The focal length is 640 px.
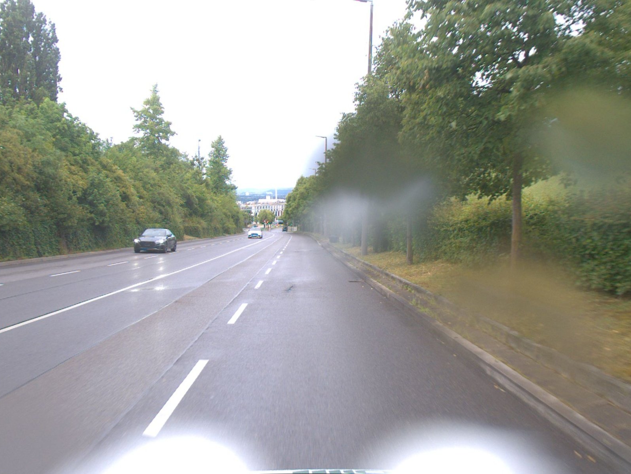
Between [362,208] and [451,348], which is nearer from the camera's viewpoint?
[451,348]

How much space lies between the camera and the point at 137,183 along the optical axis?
50.8 meters

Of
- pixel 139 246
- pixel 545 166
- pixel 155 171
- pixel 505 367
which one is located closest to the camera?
pixel 505 367

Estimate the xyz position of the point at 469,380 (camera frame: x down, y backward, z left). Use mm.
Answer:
(1470, -6867, -1656)

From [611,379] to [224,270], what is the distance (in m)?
18.7

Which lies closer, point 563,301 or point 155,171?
point 563,301

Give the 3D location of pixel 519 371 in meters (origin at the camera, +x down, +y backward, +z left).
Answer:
(1.28, -6.38, -2.04)

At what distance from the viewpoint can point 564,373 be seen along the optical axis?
6148 millimetres

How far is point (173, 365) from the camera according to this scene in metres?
7.18

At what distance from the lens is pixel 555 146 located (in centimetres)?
964

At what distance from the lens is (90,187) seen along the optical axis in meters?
36.2

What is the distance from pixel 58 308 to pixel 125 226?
1216 inches

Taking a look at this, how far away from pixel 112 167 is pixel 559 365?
41.4 m

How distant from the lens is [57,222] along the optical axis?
3035 centimetres

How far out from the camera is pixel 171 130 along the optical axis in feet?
221

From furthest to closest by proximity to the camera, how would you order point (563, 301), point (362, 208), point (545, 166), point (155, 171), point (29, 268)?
point (155, 171) > point (362, 208) > point (29, 268) > point (545, 166) > point (563, 301)

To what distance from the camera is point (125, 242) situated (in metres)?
41.2

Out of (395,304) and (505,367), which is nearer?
(505,367)

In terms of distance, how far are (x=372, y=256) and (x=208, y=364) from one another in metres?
20.8

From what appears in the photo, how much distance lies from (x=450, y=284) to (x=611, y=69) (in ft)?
17.7

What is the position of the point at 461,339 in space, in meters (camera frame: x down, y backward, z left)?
(1.29, -8.48, -1.94)

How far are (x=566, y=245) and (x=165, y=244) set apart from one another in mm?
30623

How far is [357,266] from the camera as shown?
2468 centimetres
